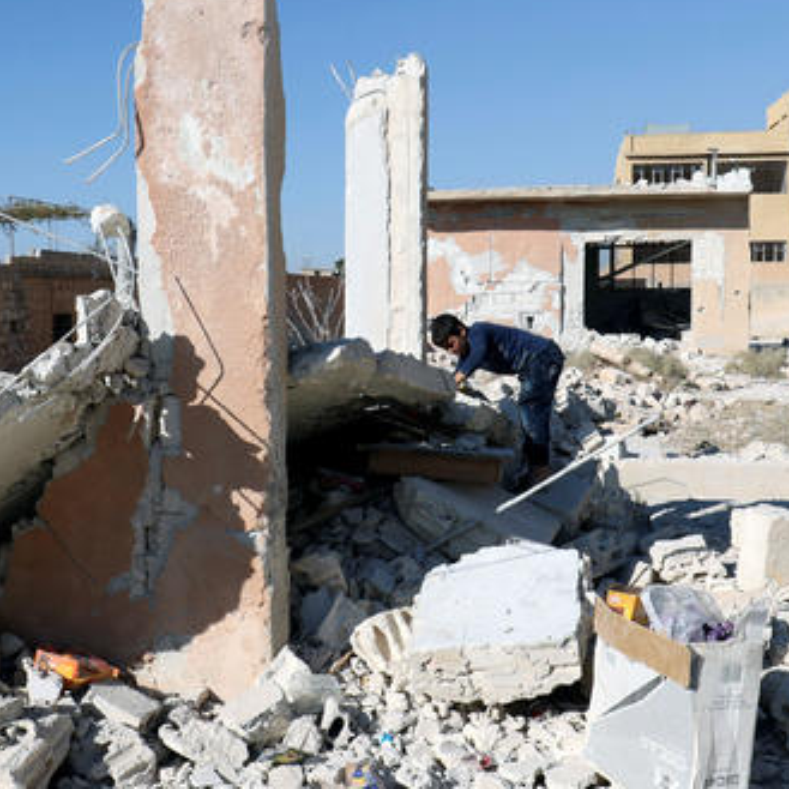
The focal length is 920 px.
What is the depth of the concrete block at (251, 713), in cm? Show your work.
Endpoints: (223, 726), (282, 687)
Actual size ≈ 26.4 cm
Apparent size = √((282 - 223)² + (726 - 687)²) = 71 px
Depth = focal length · actual size / apparent size = 920 · 26.4 / 71 = 342.1 cm
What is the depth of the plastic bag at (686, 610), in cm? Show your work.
Endpoints: (648, 622), (731, 622)
Actual size ≈ 29.2 cm
Apparent size = 731 - 648 = 83 px
Depth = focal length · actual size / apparent size = 920 · 29.2 / 83 = 323.7 cm
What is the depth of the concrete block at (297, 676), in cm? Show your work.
Endpoints: (271, 660), (337, 702)
Actual size ≈ 30.3 cm
Apparent size = √((337 - 271)² + (702 - 660)²) = 78 px
Depth = focal length · actual size / apparent size = 920 · 30.3 / 78 = 357.4 cm
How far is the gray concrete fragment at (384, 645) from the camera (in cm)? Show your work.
Endpoints: (386, 610), (386, 675)
Actual size ≈ 27.5 cm
Apparent size = 675 - 610 = 65 px
Depth = focal length · actual size / apparent size = 920 · 27.5 / 65 = 389.2 cm
